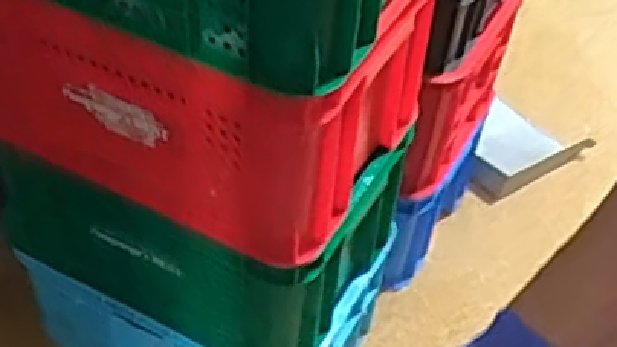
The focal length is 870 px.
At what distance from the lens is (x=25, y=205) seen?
1.20 metres

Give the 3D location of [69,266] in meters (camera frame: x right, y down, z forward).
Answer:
(-0.350, 0.136, 1.265)

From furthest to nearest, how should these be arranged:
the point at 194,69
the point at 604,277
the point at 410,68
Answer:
the point at 410,68
the point at 194,69
the point at 604,277

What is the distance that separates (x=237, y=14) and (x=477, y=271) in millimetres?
935

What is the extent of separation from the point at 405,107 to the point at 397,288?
21.26 inches

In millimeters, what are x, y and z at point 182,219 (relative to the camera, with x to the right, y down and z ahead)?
(-149, 54, 1028)

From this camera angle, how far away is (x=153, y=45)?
87.3 cm

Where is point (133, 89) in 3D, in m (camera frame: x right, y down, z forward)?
(-0.189, -0.091, 0.945)

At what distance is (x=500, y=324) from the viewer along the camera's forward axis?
477mm

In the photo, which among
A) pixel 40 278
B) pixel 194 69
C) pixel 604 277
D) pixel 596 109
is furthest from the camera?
pixel 596 109

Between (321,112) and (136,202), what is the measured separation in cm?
32.7

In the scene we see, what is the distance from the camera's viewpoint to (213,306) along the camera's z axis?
3.795ft

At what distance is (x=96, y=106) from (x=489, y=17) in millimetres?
638

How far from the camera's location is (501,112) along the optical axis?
1910 millimetres

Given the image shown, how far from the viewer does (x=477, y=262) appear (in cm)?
160.2

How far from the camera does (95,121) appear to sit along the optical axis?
3.346 feet

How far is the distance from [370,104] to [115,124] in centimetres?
29.6

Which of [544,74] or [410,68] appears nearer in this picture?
[410,68]

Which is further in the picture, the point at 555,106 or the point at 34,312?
the point at 555,106

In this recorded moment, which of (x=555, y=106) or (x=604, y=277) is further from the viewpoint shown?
(x=555, y=106)

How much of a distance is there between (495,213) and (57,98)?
100.1 centimetres

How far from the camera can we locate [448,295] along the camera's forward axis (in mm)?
1569

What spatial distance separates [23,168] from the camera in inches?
43.82
